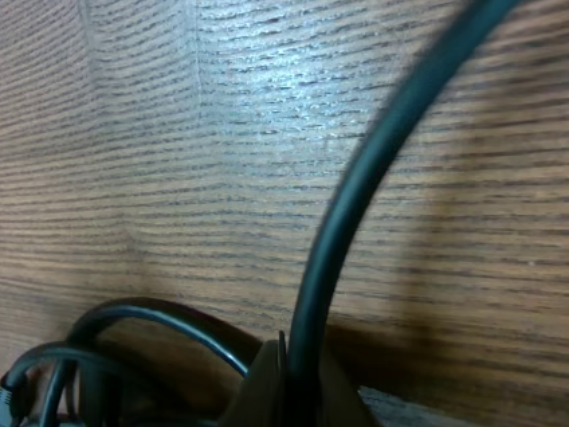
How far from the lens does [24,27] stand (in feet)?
0.430

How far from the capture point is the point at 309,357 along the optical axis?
8.1cm

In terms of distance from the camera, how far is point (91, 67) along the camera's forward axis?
0.119 m

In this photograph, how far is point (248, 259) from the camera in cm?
10.6

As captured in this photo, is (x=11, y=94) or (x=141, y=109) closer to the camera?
(x=141, y=109)

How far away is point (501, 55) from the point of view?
67 millimetres

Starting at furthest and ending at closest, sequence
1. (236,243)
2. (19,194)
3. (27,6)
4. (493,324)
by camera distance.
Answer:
1. (19,194)
2. (27,6)
3. (236,243)
4. (493,324)

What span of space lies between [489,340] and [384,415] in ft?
0.102

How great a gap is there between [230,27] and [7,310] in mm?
158

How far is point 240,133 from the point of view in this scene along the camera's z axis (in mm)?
98

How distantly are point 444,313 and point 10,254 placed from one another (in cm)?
16.2

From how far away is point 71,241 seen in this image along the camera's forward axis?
0.475 ft

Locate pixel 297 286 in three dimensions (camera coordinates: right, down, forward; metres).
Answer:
(0.003, 0.017, 0.100)

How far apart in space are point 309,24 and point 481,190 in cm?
4.5

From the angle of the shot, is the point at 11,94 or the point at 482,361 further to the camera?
the point at 11,94

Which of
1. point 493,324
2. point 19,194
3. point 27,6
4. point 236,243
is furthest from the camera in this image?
point 19,194

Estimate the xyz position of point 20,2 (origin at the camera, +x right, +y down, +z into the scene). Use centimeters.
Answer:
(-7.8, -6.3, 12.9)

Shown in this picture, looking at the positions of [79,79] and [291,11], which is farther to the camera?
[79,79]

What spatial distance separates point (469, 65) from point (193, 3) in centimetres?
6.1

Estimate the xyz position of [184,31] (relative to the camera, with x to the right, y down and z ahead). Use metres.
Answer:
(-0.023, -0.042, 0.099)

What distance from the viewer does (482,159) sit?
0.237 feet

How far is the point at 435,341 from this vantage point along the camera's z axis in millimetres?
85
